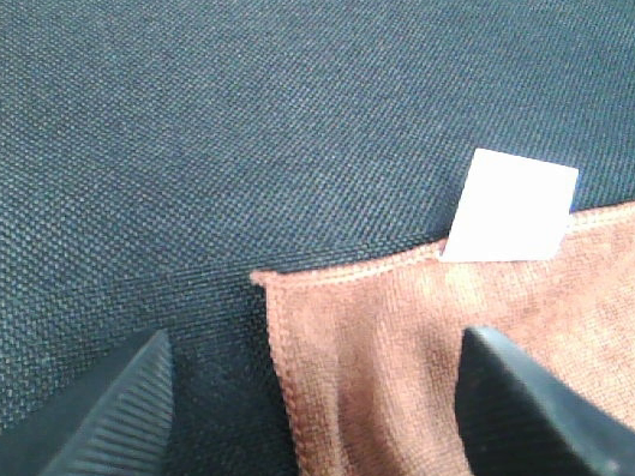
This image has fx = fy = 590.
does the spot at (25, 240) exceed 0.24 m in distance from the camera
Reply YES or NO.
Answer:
NO
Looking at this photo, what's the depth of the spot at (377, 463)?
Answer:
Seen from the camera, the spot at (377, 463) lies at a depth of 0.133 m.
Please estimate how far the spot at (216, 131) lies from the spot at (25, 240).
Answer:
distance from the spot at (216, 131) to the spot at (25, 240) is roughly 0.055 m
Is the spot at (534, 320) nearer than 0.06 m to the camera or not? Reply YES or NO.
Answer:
NO
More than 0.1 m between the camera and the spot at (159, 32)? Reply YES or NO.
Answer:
YES
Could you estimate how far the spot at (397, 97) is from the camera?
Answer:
The depth at the spot at (397, 97) is 0.175 m.
